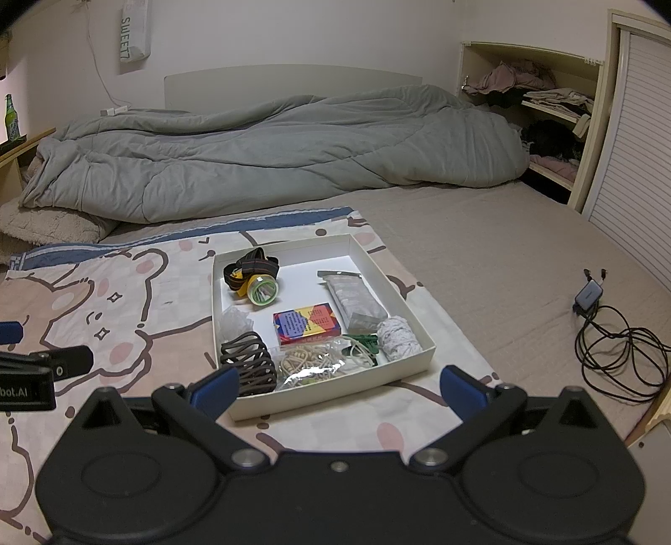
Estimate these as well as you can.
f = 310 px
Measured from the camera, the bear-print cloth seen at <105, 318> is 453 millimeters away.
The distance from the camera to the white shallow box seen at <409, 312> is 448 millimeters.
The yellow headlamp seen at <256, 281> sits 482 millimeters from the camera.
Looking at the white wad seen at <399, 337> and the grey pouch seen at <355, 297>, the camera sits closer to the white wad.
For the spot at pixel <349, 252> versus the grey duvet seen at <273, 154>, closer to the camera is the spot at pixel <349, 252>.
